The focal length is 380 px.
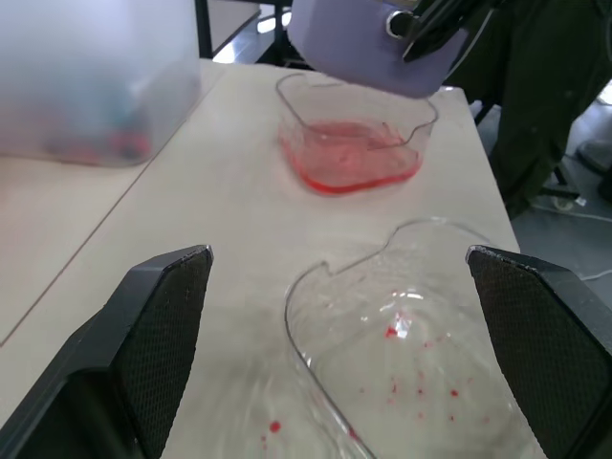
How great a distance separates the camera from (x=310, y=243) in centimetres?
34.4

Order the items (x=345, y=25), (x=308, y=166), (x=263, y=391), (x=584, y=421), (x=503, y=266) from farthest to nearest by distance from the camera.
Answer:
1. (x=308, y=166)
2. (x=345, y=25)
3. (x=263, y=391)
4. (x=503, y=266)
5. (x=584, y=421)

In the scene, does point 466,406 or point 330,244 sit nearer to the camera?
point 466,406

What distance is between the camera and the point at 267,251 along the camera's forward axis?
0.33 metres

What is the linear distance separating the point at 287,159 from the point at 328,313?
21.2 cm

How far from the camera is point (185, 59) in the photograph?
1.501 ft

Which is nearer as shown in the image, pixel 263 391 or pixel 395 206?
pixel 263 391

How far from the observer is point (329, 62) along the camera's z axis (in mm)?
318

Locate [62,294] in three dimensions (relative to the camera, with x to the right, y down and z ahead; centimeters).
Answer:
(-19.0, 4.9, 29.1)

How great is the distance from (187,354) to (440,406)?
21.7 cm

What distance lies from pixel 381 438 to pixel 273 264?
15.4 centimetres

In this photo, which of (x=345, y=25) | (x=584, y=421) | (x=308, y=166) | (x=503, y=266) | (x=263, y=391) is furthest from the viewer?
(x=308, y=166)

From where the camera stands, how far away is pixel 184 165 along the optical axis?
41.9 centimetres

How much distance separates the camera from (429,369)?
0.859 feet

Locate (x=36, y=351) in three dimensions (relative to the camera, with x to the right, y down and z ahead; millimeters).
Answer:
(-185, 83, 256)

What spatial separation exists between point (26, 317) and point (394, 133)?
0.43m

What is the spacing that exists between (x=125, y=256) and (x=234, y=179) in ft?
0.46

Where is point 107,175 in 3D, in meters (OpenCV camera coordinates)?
(-0.213, -0.059, 0.399)

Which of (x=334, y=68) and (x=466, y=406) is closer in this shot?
(x=466, y=406)

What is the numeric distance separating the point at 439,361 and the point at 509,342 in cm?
20.3

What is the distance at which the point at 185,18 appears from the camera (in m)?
0.44

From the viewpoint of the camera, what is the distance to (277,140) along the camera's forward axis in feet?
1.53

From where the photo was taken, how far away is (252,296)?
29.5 centimetres
